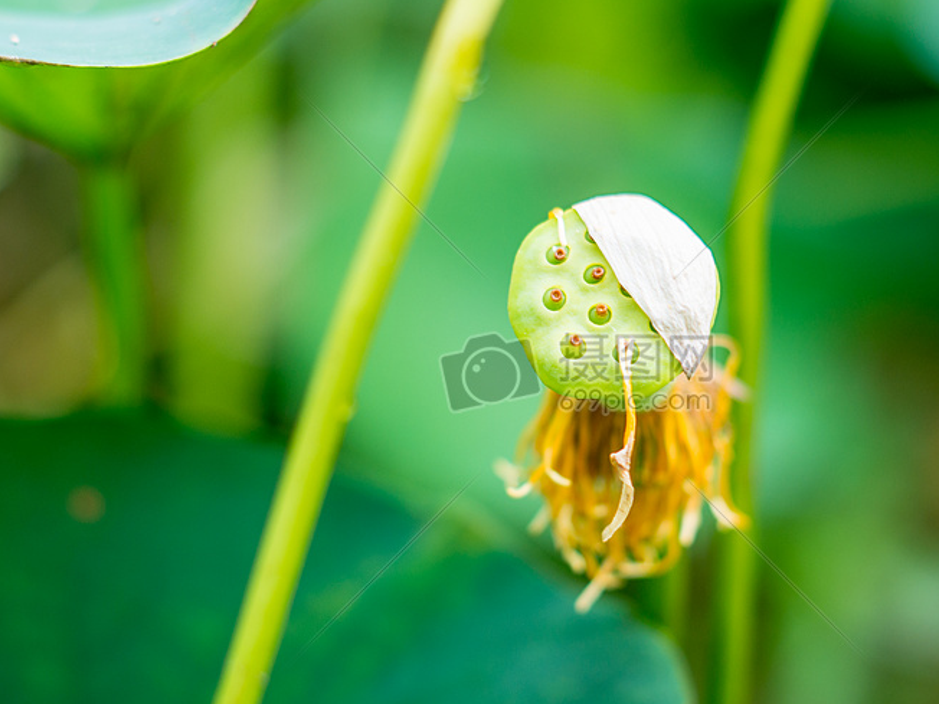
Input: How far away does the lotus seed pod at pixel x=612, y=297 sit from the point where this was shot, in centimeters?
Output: 22.8 cm.
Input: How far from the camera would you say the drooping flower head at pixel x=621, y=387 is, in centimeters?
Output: 23.6 cm.
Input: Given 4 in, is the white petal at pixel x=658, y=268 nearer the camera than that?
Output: No.
